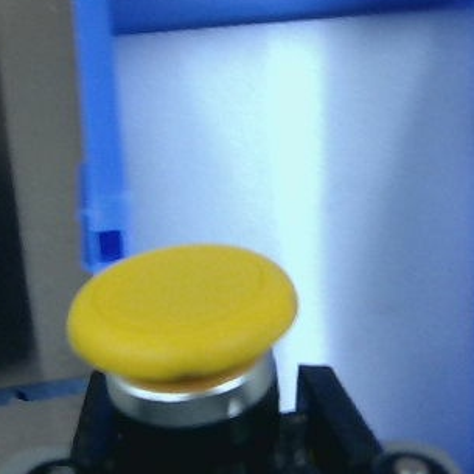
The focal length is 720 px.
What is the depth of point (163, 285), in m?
0.142
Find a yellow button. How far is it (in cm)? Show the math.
Position in the image: (171, 314)
Opposite edges: (69, 334), (294, 293)
Size in the image = √((294 - 69)² + (334 - 293)²) = 229 px
Real size ≈ 4.3 cm
Distance from the camera = focal length · real size / size in the image = 720 · 4.3 / 229 = 13.5 cm
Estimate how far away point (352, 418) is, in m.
0.130
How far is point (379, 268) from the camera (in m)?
0.349
